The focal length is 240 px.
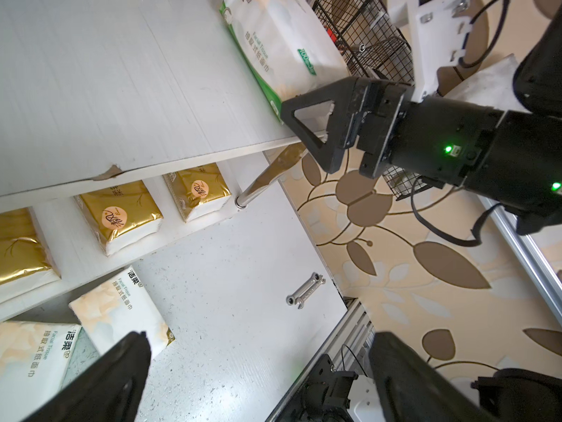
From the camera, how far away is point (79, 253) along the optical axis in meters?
0.319

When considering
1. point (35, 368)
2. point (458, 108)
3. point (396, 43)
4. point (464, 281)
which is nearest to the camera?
point (458, 108)

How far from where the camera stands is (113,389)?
6.9 centimetres

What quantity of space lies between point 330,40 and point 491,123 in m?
0.172

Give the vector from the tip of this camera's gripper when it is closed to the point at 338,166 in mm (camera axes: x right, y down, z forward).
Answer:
(55, -85, 109)

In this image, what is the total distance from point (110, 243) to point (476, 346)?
0.790 m

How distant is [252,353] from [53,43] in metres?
0.522

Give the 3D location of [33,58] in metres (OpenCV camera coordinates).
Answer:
(-0.145, -0.083, 0.125)

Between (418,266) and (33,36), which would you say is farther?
(418,266)

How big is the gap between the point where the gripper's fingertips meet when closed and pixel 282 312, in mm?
509

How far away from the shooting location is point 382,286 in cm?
70.0

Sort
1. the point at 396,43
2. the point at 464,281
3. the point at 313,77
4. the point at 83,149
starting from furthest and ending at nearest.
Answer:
the point at 464,281
the point at 396,43
the point at 313,77
the point at 83,149

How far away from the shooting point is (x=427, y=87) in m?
0.184

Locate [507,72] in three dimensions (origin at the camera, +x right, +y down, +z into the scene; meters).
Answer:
(0.365, -0.212, 0.416)

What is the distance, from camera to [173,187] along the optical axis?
417mm

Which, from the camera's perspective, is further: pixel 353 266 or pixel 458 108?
pixel 353 266

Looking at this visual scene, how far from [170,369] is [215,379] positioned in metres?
0.087

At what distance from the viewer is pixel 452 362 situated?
25.27 inches

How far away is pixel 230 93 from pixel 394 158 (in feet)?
0.513

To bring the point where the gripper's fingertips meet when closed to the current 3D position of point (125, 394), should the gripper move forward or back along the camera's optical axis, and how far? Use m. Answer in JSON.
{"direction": "back", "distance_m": 0.018}

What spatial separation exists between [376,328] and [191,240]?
61.6cm

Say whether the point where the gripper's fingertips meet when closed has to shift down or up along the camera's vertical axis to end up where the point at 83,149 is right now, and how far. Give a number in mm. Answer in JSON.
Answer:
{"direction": "up", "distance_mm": 83}

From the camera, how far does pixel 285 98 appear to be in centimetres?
23.0

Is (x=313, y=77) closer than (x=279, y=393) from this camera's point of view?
Yes

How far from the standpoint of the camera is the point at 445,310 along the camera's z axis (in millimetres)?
614

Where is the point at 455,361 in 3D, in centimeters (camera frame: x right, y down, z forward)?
(43.7, 35.7, 63.6)

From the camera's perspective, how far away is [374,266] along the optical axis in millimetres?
700
